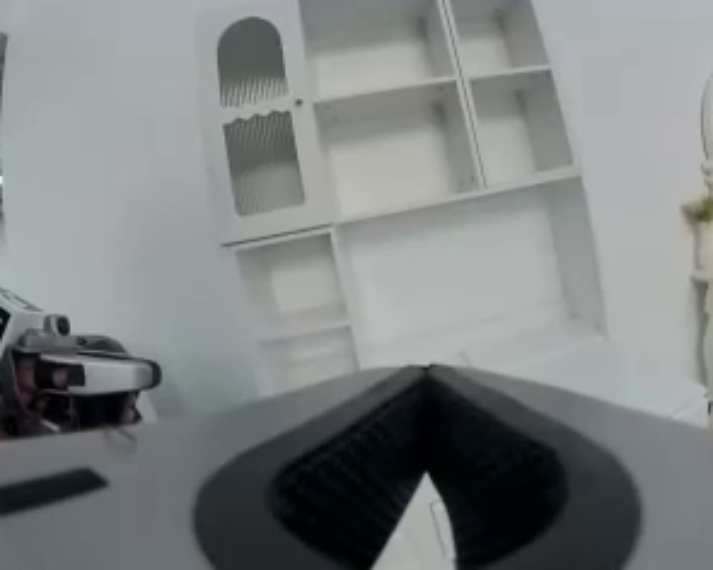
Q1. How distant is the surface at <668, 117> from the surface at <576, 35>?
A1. 516 millimeters

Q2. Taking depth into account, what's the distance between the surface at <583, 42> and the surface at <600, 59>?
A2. 94 millimeters

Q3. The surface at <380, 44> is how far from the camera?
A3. 1028 millimeters

